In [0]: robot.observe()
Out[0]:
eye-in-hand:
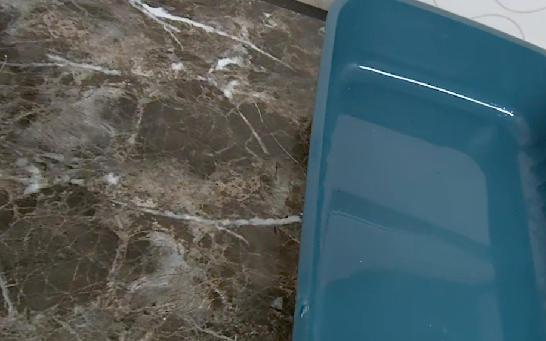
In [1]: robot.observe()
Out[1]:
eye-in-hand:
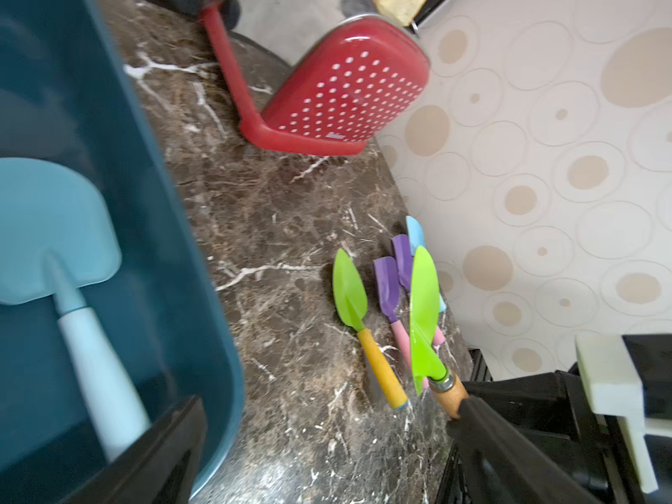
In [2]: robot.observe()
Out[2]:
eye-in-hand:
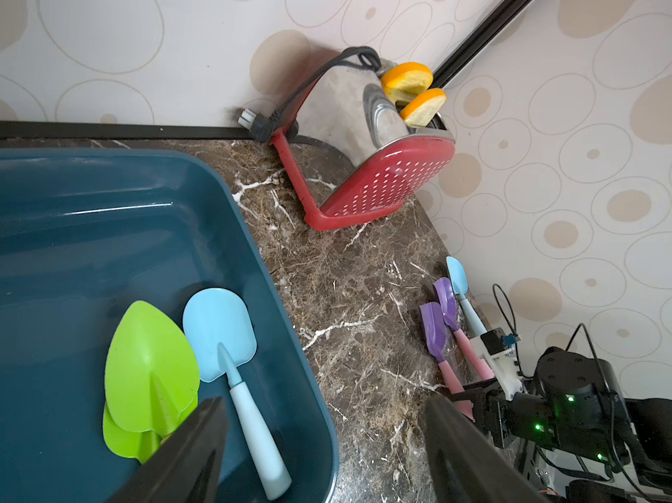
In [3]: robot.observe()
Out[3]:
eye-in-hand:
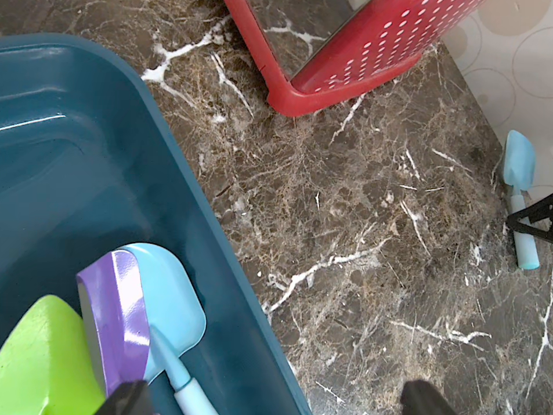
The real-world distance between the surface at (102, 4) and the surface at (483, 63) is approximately 62.5 cm.
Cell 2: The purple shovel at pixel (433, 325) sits 52.1 cm from the camera.
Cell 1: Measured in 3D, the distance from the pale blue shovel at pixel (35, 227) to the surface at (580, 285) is 81.9 cm.
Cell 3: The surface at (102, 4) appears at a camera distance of 33.2 cm.
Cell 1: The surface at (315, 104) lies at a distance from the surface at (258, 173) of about 10.5 cm.
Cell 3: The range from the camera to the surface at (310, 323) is 36.6 cm.
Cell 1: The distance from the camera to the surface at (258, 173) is 35.9 cm.
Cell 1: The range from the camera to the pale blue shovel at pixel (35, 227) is 17.7 cm.
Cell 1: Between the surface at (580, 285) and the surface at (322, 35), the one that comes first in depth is the surface at (322, 35).
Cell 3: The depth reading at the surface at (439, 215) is 50.7 cm.
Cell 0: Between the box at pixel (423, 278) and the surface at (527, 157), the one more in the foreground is the box at pixel (423, 278).
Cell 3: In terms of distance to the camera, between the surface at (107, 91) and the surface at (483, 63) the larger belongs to the surface at (483, 63).
